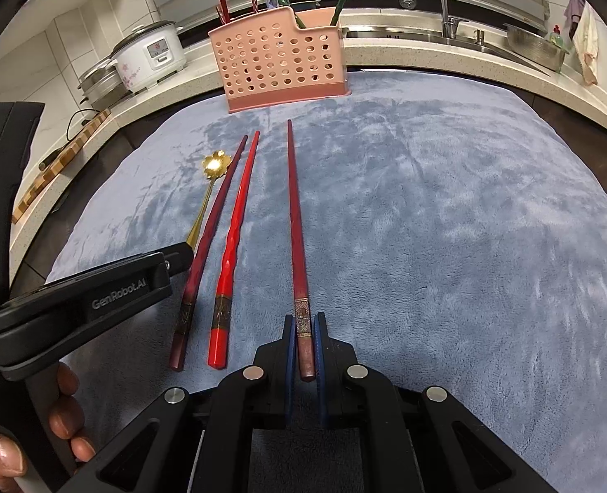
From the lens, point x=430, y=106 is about 23.2 centimeters away.
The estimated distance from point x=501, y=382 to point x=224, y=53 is 45.0 centimeters.
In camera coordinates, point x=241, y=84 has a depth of 31.3 centimeters.
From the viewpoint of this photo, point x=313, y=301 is 12.6 centimeters away.
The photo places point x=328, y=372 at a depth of 7.4 centimeters.
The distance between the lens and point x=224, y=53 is 28.1 centimeters.
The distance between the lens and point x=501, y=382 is 7.8 centimeters.
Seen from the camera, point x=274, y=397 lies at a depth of 6.4 centimeters.
